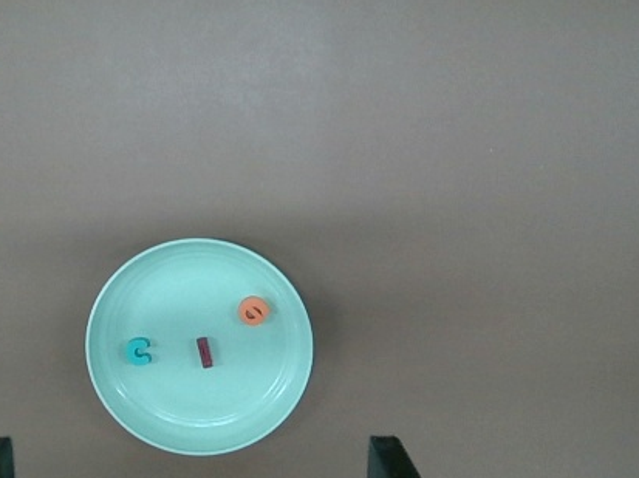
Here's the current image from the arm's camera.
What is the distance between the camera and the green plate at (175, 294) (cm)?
53.4

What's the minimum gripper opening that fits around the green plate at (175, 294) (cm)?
19.6

